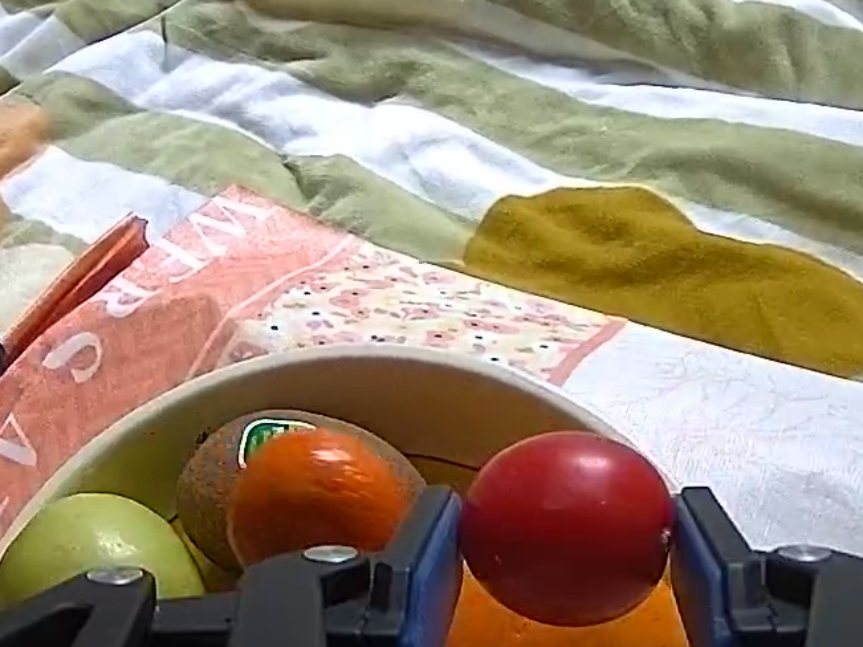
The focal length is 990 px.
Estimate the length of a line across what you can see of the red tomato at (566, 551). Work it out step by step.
Physical size ≈ 2.8 cm
Edge pixels: (566, 431), (566, 626)
Apparent size = 626 - 431 = 195 px
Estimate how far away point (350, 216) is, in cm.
62.4
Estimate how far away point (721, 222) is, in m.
0.581
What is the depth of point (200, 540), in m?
0.225
